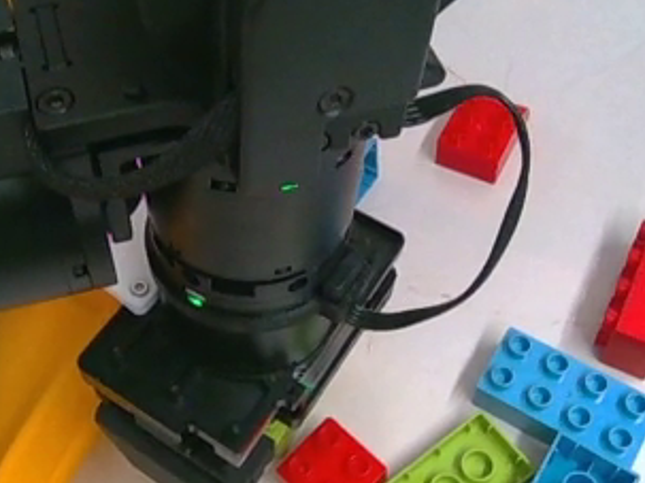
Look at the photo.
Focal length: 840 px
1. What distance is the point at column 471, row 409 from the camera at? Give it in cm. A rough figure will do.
36 centimetres
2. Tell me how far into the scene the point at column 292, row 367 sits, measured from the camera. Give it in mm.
259 millimetres
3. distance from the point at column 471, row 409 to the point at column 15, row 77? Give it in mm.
256 millimetres
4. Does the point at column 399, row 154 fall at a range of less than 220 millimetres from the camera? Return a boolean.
false
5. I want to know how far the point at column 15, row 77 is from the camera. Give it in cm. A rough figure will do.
16 centimetres
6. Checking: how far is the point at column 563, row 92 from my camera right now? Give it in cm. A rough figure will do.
45 centimetres
